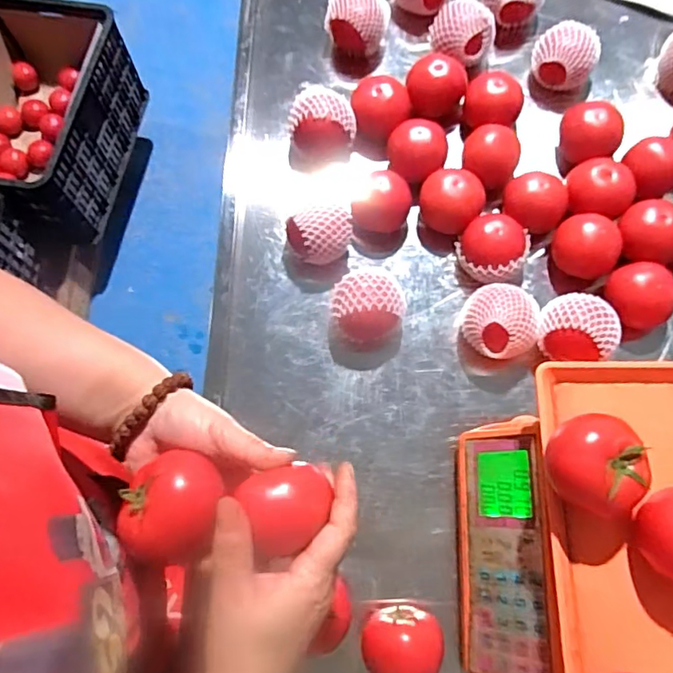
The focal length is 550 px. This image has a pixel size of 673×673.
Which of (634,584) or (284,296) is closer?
(634,584)

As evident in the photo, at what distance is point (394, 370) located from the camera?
0.570 metres

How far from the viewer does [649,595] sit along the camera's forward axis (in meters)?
0.396

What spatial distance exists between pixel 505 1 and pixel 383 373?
1.557ft

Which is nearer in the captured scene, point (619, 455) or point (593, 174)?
point (619, 455)

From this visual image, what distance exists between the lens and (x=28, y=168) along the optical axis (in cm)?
133.8

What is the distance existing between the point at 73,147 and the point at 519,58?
963mm

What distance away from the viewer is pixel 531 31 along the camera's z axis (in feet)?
2.351

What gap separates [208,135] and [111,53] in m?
0.353

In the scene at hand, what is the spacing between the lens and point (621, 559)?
405 millimetres

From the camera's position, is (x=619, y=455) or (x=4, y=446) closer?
(x=4, y=446)

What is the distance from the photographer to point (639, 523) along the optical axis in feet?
1.269

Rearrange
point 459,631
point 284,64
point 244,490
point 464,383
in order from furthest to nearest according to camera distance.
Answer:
point 284,64 > point 464,383 > point 459,631 > point 244,490

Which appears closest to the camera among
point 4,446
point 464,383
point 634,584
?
point 4,446

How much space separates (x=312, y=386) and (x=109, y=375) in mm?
230

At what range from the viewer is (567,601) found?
387mm

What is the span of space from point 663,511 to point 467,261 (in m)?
0.295

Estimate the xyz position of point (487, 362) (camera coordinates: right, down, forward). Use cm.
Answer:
(16.4, 2.8, 60.0)

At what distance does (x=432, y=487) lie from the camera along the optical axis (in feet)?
1.758

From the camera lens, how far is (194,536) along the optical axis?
0.336m

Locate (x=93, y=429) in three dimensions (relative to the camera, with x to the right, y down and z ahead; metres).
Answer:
(-0.172, 0.066, 0.390)

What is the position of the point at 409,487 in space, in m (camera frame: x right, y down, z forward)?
(0.071, 0.147, 0.537)

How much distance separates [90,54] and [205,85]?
468 mm
